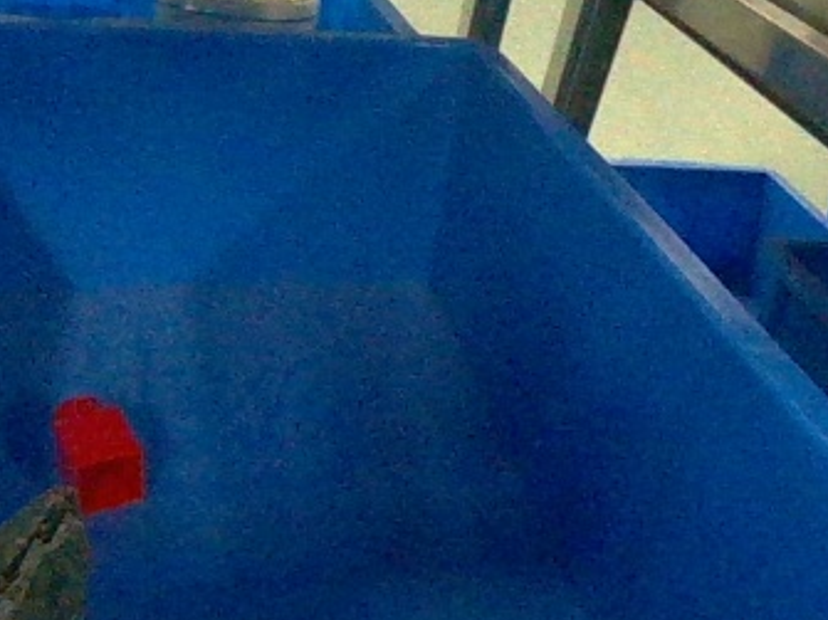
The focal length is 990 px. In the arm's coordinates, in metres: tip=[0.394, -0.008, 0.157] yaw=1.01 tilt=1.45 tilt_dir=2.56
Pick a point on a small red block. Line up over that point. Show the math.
Small red block: pixel (100, 448)
Spot straight below the gripper: below the picture
Error right in the picture ≈ -0.118 m
Error up in the picture ≈ 0.256 m
Picture right, in the arm's axes = (cos(yaw), sin(yaw)) = (cos(1.01), sin(1.01)) = (0.532, 0.847)
Picture up, in the arm's axes = (-sin(yaw), cos(yaw)) = (-0.847, 0.532)
Move = error right · picture right + error up · picture up = -0.118 · (0.532, 0.847) + 0.256 · (-0.847, 0.532) = (-0.280, 0.036) m
Target = tip + move = (0.394, -0.008) + (-0.280, 0.036) = (0.114, 0.028) m
Distance to move = √((-0.280)² + 0.036²) = 0.282 m
Lined up before the move (within 0.02 m)? 0.282 ≥ 0.02, so no
